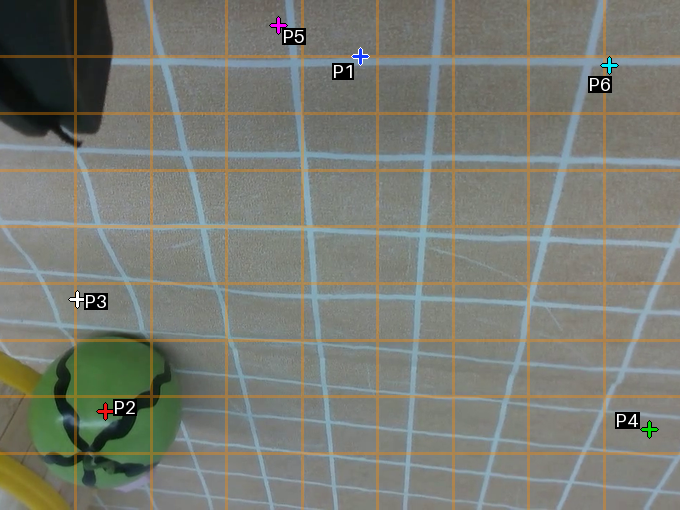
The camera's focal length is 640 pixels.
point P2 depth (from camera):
11.7 inches.
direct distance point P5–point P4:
11.0 inches.
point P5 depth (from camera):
8.4 inches.
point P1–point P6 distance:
3.1 inches.
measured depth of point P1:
8.5 inches.
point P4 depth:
13.6 inches.
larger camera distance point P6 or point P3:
Point P3.
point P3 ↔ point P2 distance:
2.6 inches.
